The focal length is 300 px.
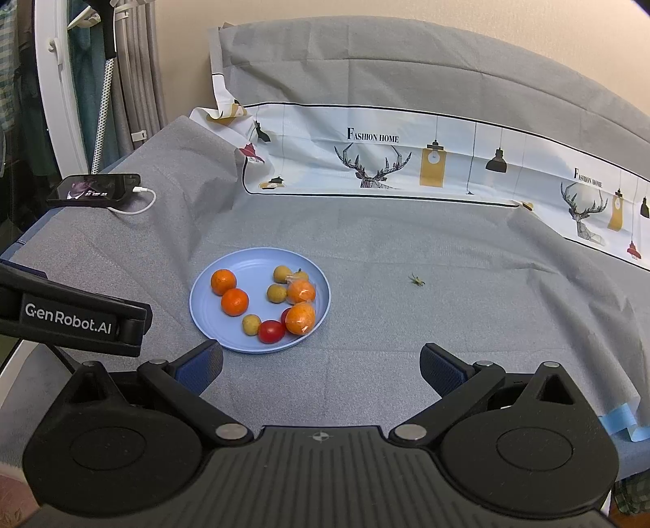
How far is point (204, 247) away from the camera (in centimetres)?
49.7

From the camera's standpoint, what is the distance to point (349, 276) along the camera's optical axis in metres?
0.484

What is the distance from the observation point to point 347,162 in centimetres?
72.0

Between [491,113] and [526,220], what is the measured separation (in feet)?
0.870

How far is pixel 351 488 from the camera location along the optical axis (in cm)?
4.2

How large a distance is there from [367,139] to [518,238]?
41.8cm

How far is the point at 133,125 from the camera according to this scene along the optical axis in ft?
2.446

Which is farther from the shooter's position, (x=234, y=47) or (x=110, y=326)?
(x=234, y=47)

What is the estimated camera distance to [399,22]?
0.525m

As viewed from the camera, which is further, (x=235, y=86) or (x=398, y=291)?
(x=235, y=86)

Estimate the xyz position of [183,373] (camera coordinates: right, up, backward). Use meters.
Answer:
(-0.047, -0.035, -0.093)

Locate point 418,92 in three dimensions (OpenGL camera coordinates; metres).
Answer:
(0.225, 0.419, -0.596)

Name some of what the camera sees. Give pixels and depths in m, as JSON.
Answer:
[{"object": "phone", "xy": [94, 189], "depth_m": 0.344}, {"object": "printed sheet", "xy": [406, 162], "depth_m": 0.693}, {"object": "light blue plate", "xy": [202, 300], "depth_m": 0.411}, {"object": "small green stem", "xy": [416, 280], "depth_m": 0.476}]

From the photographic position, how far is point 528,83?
506 millimetres

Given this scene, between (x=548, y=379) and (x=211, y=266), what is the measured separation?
1.462 ft

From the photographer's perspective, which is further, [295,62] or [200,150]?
[295,62]

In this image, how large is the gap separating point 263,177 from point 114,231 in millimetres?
437

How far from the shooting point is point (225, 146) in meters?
0.536
